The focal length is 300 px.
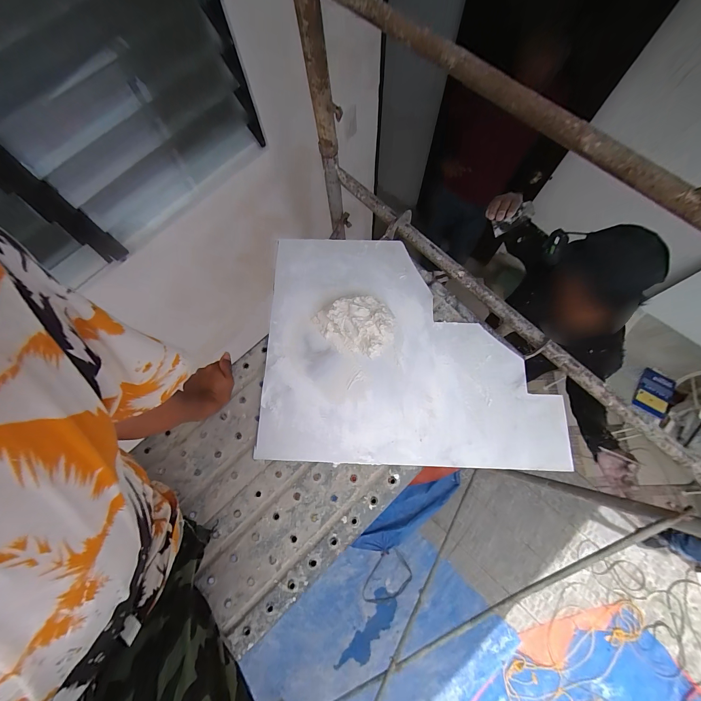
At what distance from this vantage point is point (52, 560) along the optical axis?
152 millimetres

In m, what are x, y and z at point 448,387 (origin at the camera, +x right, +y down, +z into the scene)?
(0.197, 0.076, 0.611)

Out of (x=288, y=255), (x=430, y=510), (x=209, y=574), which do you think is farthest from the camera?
(x=430, y=510)

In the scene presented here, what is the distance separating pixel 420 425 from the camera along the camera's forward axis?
1.937ft

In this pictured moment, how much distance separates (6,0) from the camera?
0.49 metres

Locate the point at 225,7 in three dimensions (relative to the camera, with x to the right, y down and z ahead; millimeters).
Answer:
(-264, -723, 637)

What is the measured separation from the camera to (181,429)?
2.023 feet

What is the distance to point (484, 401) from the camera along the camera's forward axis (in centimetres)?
60.5

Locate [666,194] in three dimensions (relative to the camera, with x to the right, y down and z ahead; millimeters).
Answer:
(334, -166, 320)

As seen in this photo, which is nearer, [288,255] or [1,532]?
[1,532]

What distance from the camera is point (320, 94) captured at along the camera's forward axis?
60.2cm

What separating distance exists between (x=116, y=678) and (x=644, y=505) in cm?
121.5

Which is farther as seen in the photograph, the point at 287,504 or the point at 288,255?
the point at 288,255

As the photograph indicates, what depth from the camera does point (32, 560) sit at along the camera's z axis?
0.464 ft

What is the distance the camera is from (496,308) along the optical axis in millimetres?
686

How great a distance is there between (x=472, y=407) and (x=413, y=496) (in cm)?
191.2

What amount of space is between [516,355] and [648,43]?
6.687 feet

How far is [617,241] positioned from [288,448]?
104.9cm

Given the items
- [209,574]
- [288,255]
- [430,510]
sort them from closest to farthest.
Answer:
[209,574], [288,255], [430,510]

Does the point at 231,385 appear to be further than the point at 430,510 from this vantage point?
No

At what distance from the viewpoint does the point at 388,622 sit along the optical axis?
214.7cm

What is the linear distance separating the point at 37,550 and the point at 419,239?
2.510ft

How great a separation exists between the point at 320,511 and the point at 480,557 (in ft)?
7.63
